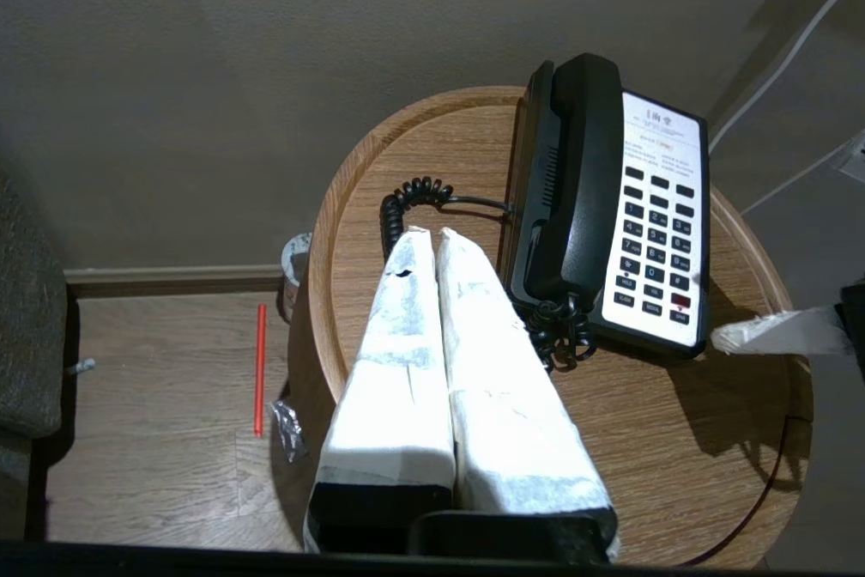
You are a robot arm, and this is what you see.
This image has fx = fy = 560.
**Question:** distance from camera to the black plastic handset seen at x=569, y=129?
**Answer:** 15.3 inches

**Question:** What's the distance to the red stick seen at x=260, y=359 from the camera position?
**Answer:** 38.3 inches

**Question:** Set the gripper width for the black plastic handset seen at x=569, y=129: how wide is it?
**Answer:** 3.2 inches

